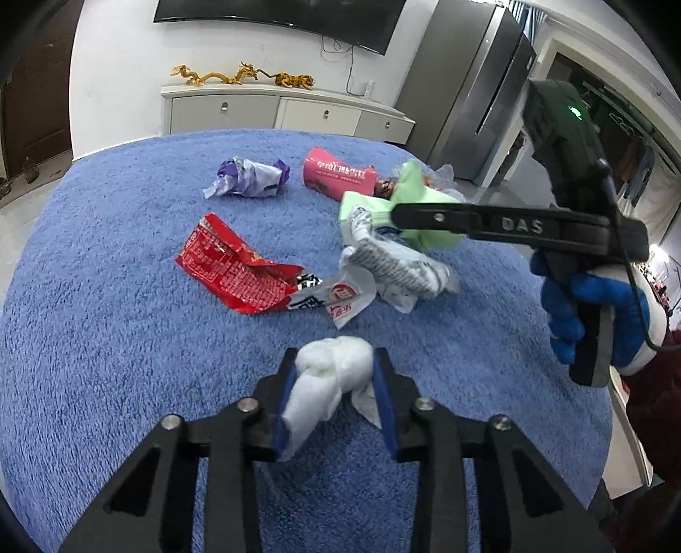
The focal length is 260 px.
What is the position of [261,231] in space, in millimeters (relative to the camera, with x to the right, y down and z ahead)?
(-58, -42, 193)

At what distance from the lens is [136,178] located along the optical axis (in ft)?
0.646

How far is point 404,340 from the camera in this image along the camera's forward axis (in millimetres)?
164

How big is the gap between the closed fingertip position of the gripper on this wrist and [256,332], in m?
0.047

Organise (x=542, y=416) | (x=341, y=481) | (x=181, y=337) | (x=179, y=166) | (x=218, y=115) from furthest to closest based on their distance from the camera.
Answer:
(x=218, y=115), (x=179, y=166), (x=542, y=416), (x=181, y=337), (x=341, y=481)

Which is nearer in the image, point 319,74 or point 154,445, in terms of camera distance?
point 154,445

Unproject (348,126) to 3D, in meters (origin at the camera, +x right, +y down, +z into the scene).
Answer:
(0.078, -1.082, 1.532)

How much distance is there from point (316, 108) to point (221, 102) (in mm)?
587

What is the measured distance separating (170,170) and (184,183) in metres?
0.039

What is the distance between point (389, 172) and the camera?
1.145 feet

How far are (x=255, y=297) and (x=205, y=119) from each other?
4.395 feet

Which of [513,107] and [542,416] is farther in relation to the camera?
[513,107]

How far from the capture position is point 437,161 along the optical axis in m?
1.841

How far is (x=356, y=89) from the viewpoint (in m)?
1.580

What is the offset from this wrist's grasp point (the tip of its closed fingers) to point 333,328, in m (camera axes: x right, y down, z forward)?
(-0.002, -0.010, 0.025)

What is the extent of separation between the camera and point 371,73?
151.0 cm

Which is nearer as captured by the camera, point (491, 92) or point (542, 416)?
point (542, 416)

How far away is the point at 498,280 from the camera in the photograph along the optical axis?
9.93 inches

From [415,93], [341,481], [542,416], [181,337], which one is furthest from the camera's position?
[415,93]

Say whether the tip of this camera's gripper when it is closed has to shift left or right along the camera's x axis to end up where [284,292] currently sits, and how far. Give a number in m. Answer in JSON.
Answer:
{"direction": "left", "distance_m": 0.031}

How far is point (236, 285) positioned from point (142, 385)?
0.261ft

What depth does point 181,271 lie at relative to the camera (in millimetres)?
149

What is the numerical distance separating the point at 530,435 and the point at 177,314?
10.05 inches

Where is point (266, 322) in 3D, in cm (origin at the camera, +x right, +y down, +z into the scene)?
(-4.1, 2.1, 14.5)

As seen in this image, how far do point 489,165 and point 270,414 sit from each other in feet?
9.875

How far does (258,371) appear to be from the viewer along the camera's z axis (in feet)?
0.410

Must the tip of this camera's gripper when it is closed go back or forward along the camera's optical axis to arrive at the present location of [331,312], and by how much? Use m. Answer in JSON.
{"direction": "forward", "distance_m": 0.027}
